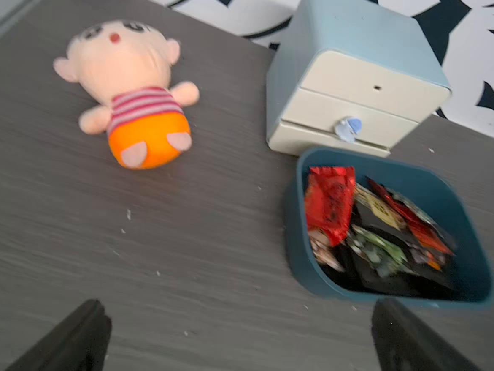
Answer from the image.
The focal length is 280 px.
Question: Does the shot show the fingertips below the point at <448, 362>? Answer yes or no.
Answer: no

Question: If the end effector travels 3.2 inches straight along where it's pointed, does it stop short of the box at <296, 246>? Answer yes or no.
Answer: yes

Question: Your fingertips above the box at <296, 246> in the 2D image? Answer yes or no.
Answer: no

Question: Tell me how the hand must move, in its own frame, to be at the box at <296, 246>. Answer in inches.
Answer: 2.7 inches right, 5.0 inches down, 6.6 inches forward

